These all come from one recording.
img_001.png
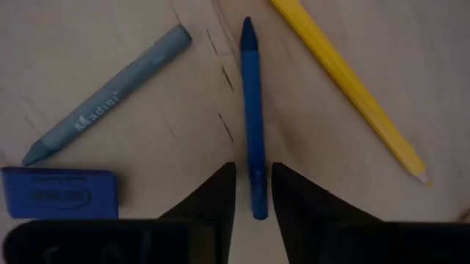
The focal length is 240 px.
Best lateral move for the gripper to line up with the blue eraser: left.
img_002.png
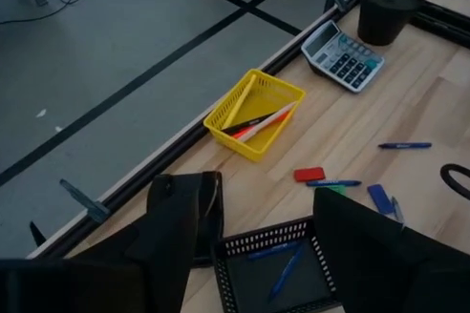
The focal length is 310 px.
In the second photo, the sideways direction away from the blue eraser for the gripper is left.
